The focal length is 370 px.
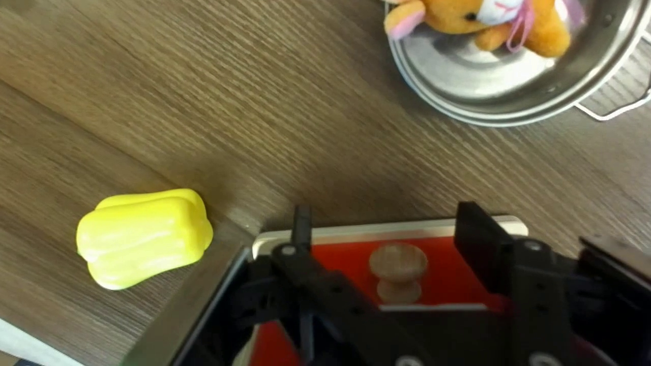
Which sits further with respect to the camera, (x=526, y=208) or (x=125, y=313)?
(x=125, y=313)

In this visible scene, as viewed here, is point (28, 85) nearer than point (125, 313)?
Yes

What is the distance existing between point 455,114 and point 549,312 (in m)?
0.114

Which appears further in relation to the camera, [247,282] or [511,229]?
[511,229]

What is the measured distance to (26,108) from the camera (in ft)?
0.692

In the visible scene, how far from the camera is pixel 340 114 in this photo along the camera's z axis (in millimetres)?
198

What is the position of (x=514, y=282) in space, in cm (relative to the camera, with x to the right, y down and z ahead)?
(4.9, 2.6, 9.6)

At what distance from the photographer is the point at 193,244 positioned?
7.60 inches

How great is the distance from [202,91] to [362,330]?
0.536ft

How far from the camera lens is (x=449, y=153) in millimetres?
200

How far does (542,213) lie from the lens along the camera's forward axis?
0.207 meters

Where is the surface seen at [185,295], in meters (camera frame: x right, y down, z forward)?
(-0.037, 0.029, 0.098)

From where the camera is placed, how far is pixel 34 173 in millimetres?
225

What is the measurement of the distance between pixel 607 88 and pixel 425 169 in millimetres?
93

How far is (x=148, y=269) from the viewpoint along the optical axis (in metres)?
0.192

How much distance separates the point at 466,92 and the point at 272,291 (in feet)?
0.448

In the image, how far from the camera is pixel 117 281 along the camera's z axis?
19.2cm

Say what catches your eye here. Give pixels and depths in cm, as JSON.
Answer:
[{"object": "round wooden knob", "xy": [398, 263], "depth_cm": 17.5}, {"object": "yellow toy pepper", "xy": [145, 237], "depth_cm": 18.6}]
